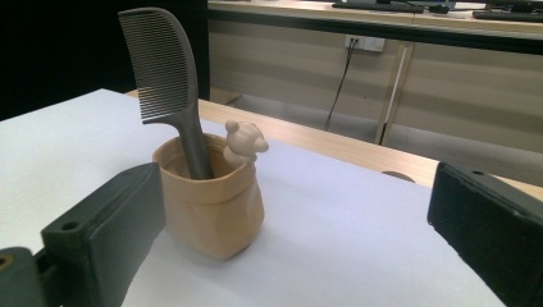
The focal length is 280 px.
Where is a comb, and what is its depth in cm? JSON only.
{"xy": [155, 36], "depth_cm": 23.5}
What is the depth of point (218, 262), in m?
0.22
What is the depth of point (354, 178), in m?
0.32
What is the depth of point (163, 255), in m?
0.23
